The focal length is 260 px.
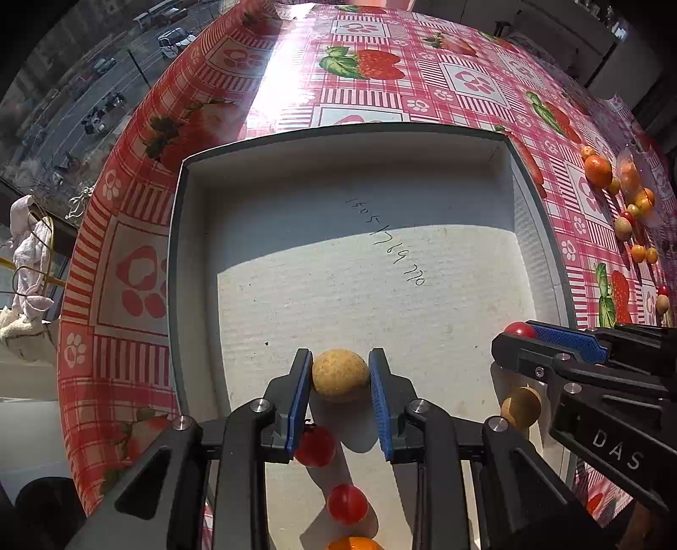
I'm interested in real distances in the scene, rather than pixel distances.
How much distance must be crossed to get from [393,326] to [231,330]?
87 mm

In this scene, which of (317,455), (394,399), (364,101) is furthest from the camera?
(364,101)

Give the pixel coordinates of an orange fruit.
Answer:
(353, 544)

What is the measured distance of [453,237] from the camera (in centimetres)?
14.5

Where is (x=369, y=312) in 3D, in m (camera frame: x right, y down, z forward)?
(0.015, 0.012, 0.135)

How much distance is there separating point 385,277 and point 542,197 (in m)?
0.163

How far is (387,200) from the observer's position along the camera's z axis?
148mm

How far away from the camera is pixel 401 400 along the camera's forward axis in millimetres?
83

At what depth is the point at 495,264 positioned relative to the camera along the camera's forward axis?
0.142 m

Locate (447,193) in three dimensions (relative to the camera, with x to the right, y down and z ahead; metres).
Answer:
(0.069, -0.061, 0.151)

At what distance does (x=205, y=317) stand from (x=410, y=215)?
13.1 centimetres

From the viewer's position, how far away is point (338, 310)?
134 mm

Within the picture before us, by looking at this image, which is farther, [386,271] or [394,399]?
[386,271]

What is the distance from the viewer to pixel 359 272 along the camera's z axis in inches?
5.46

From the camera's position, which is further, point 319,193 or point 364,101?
point 364,101

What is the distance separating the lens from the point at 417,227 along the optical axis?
5.70 inches

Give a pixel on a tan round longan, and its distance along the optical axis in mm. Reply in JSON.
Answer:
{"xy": [341, 375], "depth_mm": 105}

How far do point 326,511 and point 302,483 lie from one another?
0.083 ft

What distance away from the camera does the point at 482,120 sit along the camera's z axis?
177 mm

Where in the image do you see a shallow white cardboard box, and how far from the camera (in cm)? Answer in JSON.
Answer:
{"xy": [339, 178], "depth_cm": 15.0}
